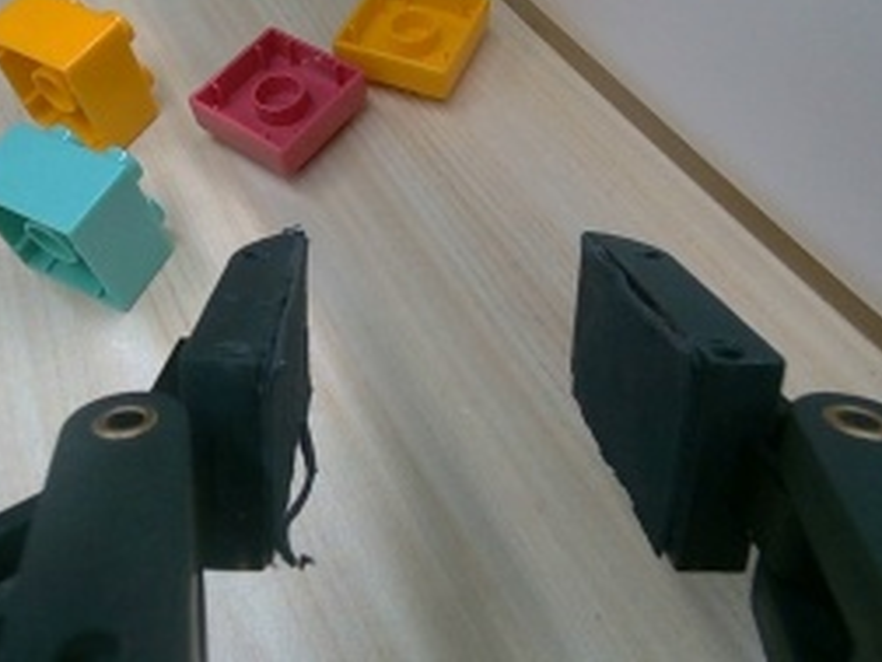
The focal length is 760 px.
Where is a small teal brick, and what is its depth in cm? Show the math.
Position in the image: (61, 201)
Edge pixels: (4, 135), (150, 281)
Span in pixels = √((150 - 4)² + (281 - 135)²) = 206 px
Real span ≈ 4.3 cm
Distance = focal length × real span / span in pixels = 760 × 4.3 / 206 = 15.9 cm
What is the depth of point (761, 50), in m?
0.139
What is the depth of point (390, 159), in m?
0.189
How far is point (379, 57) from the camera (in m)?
0.193
